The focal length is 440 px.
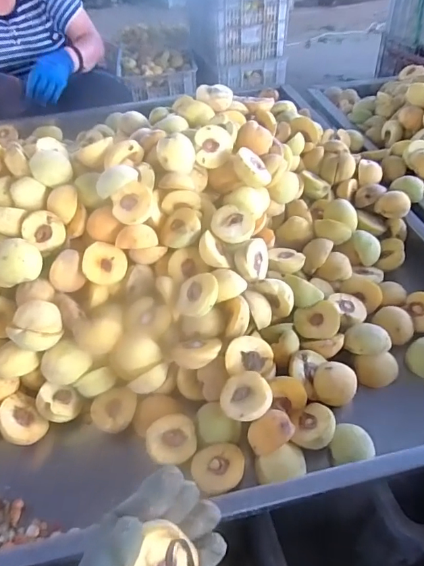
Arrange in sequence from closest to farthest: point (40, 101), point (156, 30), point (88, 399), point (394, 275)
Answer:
1. point (88, 399)
2. point (394, 275)
3. point (40, 101)
4. point (156, 30)

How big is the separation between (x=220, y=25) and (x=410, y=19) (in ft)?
3.14

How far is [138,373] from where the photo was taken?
1.855 ft

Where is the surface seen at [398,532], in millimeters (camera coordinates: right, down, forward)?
(271, 362, 632)

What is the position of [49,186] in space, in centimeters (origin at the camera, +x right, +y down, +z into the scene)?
(-23.8, -14.2, 64.0)

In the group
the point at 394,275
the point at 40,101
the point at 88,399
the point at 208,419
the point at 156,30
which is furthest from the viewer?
the point at 156,30

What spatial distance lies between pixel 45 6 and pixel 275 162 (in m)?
1.09

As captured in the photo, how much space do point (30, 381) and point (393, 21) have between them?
8.029ft

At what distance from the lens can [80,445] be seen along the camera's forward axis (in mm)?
578

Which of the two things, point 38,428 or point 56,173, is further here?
point 56,173

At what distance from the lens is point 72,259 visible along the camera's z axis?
0.60m

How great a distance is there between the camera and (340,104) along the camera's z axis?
1.17 metres

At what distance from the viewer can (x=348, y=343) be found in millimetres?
605

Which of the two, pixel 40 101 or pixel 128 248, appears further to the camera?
pixel 40 101

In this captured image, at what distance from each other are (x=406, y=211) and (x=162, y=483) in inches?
26.20

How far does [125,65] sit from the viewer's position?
2058 millimetres

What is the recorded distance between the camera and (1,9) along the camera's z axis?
1.29m

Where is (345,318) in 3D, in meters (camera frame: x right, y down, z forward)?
(0.193, 0.051, 0.630)

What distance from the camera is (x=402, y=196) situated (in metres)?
0.78

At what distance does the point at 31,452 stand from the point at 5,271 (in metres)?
0.24

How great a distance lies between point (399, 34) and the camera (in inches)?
85.35

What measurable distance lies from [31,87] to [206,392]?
106.5cm
